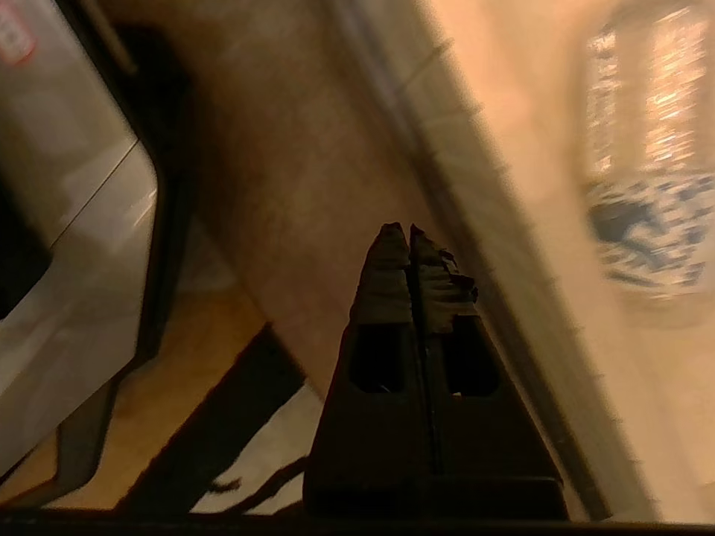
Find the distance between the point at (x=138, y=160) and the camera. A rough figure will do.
31 cm.
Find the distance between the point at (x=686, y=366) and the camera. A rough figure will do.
30 cm.
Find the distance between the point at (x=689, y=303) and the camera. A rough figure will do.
29 cm.
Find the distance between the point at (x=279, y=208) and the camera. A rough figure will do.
57 cm.
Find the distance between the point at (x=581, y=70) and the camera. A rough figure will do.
26 cm.
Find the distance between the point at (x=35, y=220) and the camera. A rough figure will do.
32 cm.
